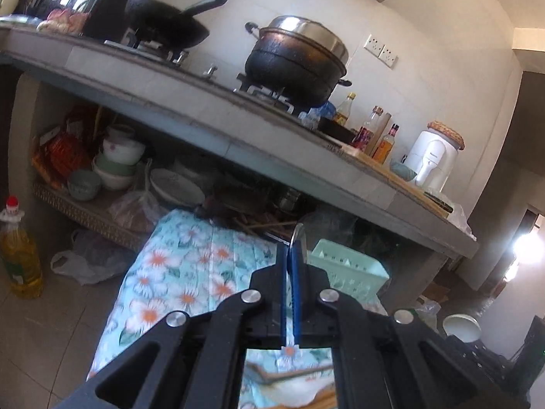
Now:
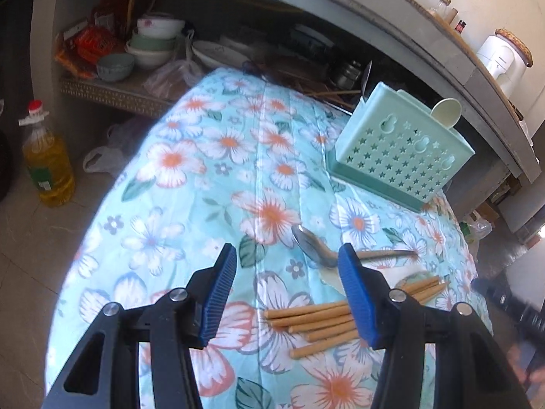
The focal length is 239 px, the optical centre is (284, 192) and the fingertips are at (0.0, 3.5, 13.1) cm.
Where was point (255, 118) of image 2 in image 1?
[205, 272]
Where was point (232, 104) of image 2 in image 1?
[187, 258]
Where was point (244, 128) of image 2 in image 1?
[198, 283]
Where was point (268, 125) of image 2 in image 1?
[216, 277]
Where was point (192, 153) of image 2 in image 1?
[162, 309]
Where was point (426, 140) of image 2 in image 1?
[342, 280]
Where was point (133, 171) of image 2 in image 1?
[122, 320]
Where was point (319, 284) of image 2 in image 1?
[261, 396]
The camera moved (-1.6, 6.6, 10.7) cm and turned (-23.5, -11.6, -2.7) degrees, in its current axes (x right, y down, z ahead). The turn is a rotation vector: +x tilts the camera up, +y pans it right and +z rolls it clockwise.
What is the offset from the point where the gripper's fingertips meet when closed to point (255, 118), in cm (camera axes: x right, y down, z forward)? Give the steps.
Match in image 1: (205, 272)
Lens distortion: too large to triangulate
Estimated depth ≈ 31.7 cm
Right of the camera ≈ -4.0 cm
Down from the camera ≈ -10.2 cm
Offset = (right, down, depth) - fingertips = (-4.0, -10.2, 31.7) - (0.0, 3.5, 13.1) = (-4.0, -13.7, 18.6) cm
Between the fingers? no
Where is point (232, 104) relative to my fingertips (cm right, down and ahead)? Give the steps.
Match in image 1: (187, 258)
Lens distortion: too large to triangulate
Estimated depth ≈ 31.5 cm
Right of the camera ≈ -7.3 cm
Down from the camera ≈ -12.5 cm
Offset = (right, down, depth) - fingertips = (-7.3, -12.5, 31.5) - (0.0, 3.5, 13.1) = (-7.3, -16.0, 18.4) cm
Between the fingers? no
